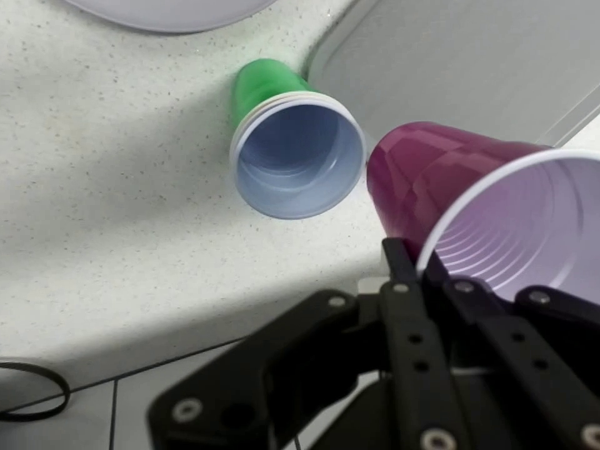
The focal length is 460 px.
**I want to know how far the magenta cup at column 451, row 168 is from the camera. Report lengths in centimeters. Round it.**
15

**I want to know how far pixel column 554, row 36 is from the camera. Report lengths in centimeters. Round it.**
44

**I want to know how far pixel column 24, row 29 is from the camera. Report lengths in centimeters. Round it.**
34

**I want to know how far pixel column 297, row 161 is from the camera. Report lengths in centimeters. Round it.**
37

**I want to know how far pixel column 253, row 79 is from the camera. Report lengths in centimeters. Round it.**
35

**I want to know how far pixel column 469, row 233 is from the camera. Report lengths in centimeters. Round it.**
22

